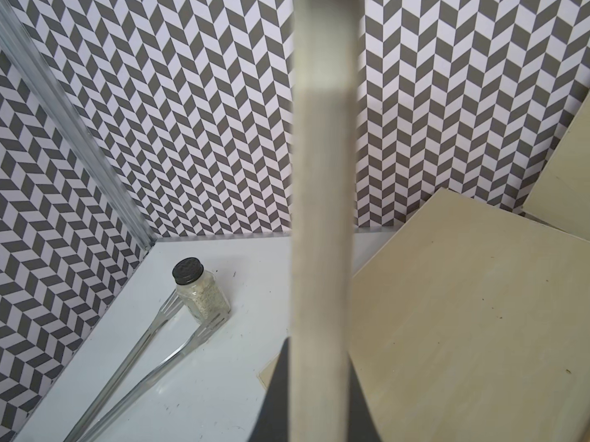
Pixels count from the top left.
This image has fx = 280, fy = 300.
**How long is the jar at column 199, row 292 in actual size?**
0.102 metres.

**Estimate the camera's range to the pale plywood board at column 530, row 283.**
0.325 metres.

